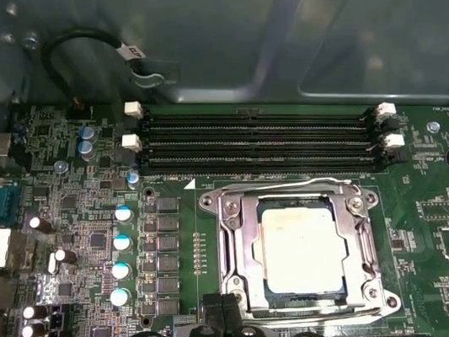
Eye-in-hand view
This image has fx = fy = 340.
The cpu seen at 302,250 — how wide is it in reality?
approximately 5 cm
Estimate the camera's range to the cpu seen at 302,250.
approximately 17 cm
